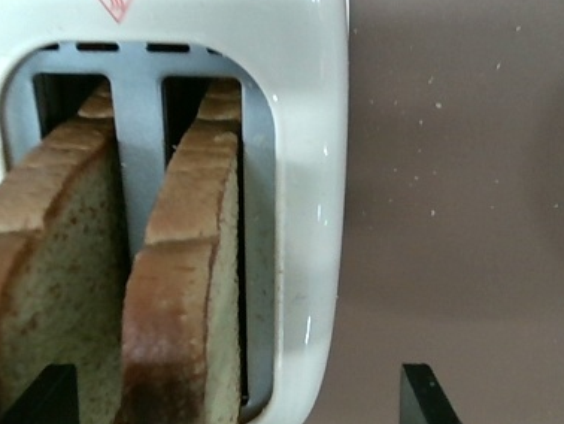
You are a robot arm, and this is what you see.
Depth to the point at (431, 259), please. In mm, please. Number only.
376
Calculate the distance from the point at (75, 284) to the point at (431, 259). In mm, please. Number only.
256
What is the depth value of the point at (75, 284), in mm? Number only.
174
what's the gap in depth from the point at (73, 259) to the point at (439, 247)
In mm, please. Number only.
201
